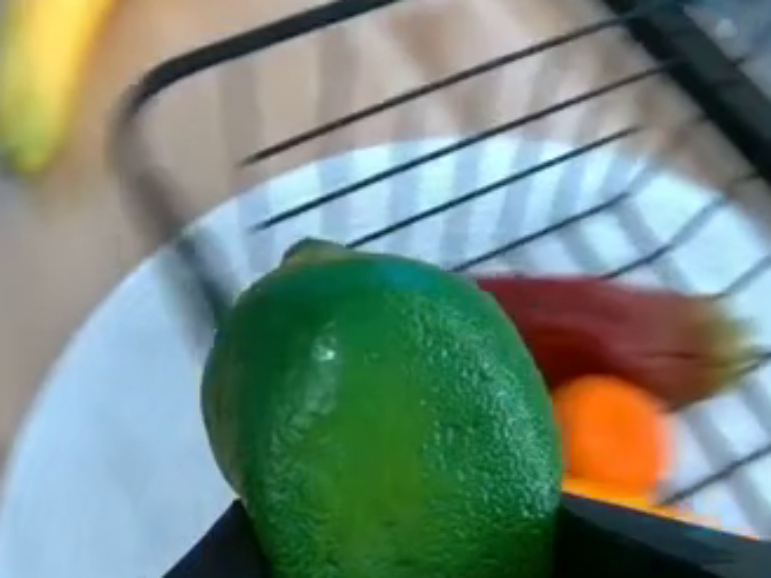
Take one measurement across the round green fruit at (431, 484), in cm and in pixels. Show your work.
Physical span ≈ 3.8 cm
Edge pixels: (258, 540), (558, 444)
Span in the image = √((558 − 258)² + (540 − 444)²) = 315 px
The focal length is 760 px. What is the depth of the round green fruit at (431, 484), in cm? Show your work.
Depth = focal length × physical span / span in the image = 760 × 3.8 / 315 = 9.2 cm
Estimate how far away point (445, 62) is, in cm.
34.3
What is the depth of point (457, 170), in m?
0.320
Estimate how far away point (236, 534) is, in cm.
9.0
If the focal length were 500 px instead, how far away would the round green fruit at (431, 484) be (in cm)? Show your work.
Depth = focal length × physical span / span in the image = 500 × 3.8 / 315 = 6.0 cm
